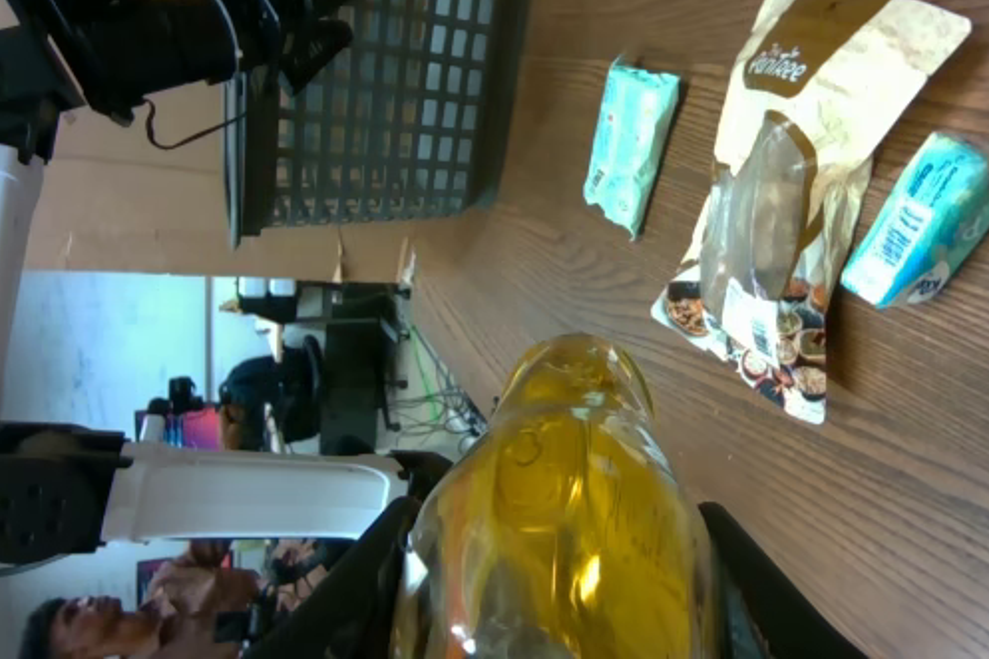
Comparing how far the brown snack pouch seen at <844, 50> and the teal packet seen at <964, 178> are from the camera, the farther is the brown snack pouch.
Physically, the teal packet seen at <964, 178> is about 3 inches in length.
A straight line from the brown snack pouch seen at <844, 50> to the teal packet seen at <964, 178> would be 4 inches long.
